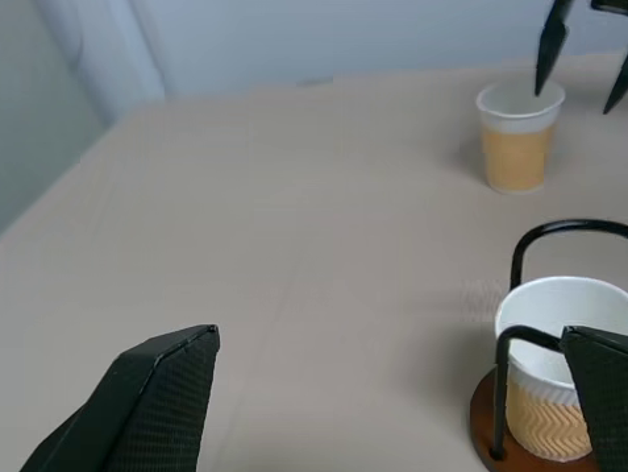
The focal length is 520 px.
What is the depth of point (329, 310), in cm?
42.0
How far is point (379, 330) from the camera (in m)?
0.40
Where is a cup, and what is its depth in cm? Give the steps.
Position in the image: (519, 119)
Edge pixels: (482, 125), (550, 143)
Size in the image = √((550 - 482)² + (143 - 125)²) = 70 px
Real size ≈ 6.0 cm
Distance from the camera = focal length · real size / size in the image = 520 · 6.0 / 70 = 44.6 cm
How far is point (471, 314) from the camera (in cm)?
38.5
